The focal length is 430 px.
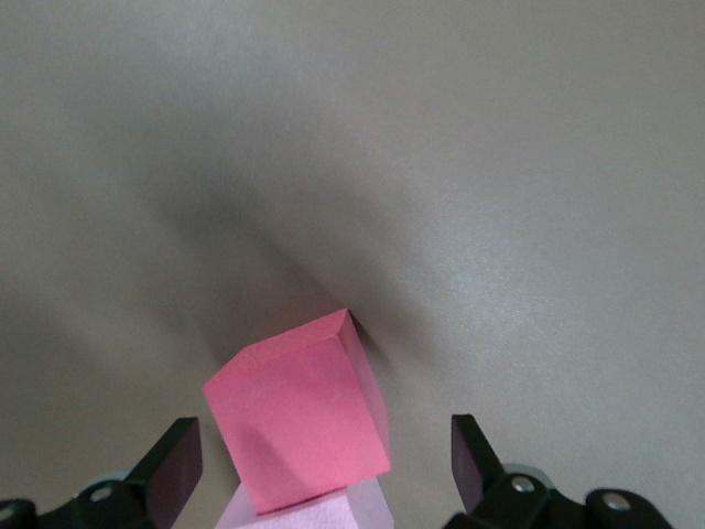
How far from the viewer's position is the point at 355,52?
0.686 feet

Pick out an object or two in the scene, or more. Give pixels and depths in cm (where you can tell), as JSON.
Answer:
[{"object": "red block", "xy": [300, 424], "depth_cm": 16.3}, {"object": "pink block", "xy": [320, 516]}]

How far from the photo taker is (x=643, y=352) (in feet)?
0.702

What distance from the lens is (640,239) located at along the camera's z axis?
209mm

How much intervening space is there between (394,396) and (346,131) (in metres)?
0.138

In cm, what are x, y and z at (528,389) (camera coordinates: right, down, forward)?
(8.9, 6.4, 21.9)

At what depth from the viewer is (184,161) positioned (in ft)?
0.715

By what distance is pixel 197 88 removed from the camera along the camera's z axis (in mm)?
215

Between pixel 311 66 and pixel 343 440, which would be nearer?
pixel 343 440

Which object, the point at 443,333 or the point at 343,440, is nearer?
the point at 343,440

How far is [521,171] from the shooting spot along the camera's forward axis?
210 mm

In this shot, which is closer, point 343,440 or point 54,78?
point 343,440

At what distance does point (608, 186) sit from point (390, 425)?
0.536ft

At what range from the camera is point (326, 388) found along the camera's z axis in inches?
6.37

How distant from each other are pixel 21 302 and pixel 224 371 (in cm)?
14.0

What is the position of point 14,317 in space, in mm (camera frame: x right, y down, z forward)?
(-186, 28, 230)

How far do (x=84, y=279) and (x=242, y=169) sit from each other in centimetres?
10.5

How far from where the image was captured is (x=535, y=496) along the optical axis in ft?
0.326
